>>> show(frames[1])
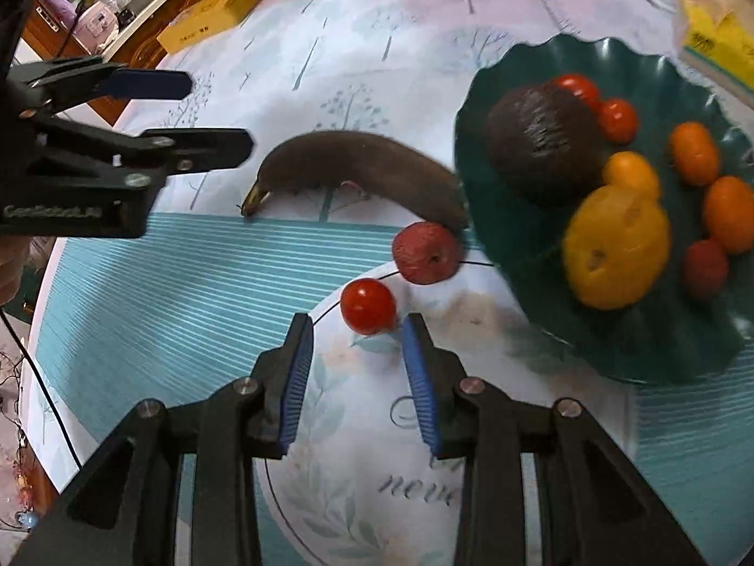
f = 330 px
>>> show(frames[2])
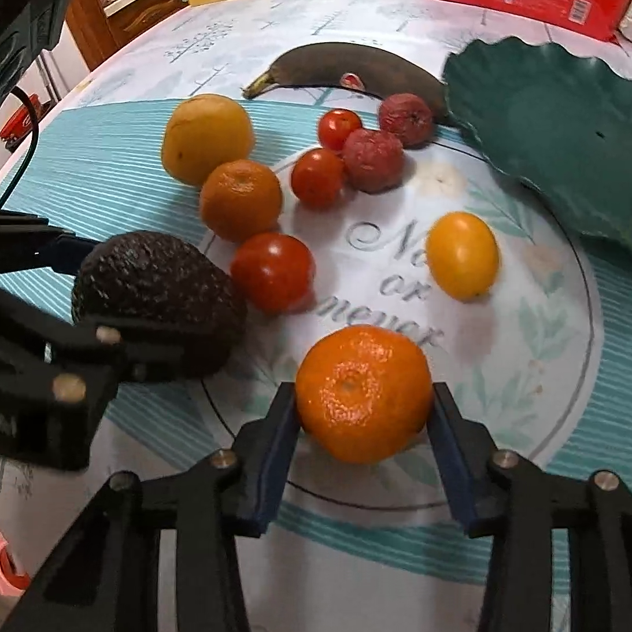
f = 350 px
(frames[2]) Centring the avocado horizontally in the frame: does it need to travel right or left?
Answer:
right
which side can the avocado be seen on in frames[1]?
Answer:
right
